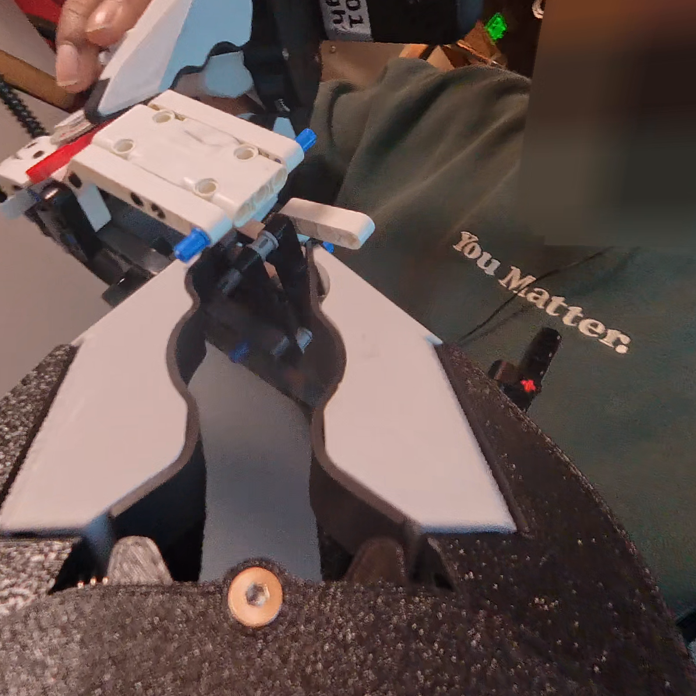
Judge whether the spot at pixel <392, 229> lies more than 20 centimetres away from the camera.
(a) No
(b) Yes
b
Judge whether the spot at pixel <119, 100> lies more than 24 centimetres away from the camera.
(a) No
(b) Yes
a
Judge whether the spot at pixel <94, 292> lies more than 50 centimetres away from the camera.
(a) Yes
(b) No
b
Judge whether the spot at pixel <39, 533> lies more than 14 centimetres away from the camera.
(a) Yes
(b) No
b
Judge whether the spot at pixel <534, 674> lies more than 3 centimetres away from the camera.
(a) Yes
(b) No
a
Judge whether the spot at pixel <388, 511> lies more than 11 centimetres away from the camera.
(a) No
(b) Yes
a
